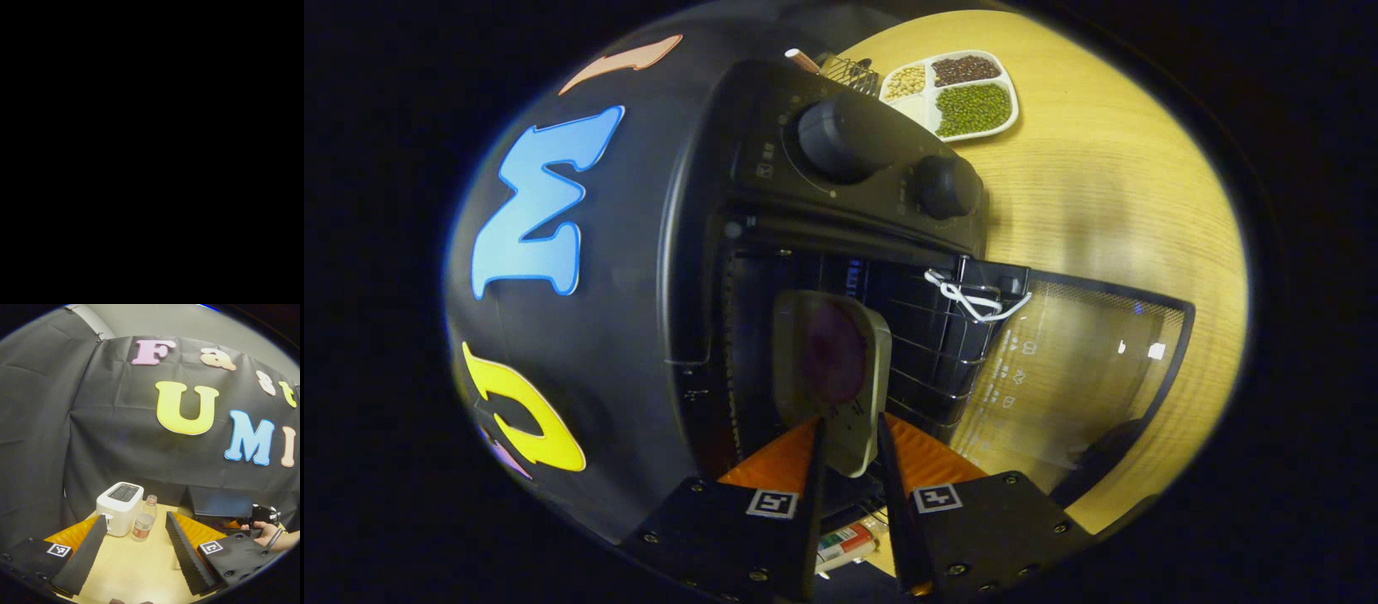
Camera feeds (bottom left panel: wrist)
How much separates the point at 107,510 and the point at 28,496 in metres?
0.48

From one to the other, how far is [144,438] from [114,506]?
1.431ft

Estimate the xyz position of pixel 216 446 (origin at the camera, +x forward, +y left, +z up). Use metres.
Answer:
(0.678, -0.375, 0.047)

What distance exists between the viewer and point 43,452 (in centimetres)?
52.8

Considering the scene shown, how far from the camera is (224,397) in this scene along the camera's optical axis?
628 mm

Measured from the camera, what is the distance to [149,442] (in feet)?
2.34

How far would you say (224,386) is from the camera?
2.022ft

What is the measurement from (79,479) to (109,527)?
0.51 meters

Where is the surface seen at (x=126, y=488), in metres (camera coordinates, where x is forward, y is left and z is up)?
(0.568, 0.102, -0.176)

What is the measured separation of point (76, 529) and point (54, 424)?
70.6 cm

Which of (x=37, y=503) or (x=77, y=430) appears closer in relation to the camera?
(x=37, y=503)

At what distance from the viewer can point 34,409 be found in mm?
425

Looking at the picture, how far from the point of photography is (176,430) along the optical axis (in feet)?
2.24

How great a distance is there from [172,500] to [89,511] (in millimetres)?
622

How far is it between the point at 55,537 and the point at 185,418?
73.0 cm

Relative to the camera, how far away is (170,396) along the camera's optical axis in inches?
26.20

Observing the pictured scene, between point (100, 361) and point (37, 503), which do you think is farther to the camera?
point (100, 361)

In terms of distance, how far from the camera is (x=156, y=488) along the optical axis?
29.50 inches

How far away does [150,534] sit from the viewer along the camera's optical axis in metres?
0.46

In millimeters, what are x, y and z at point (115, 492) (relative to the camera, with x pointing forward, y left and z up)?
(504, 136, -178)
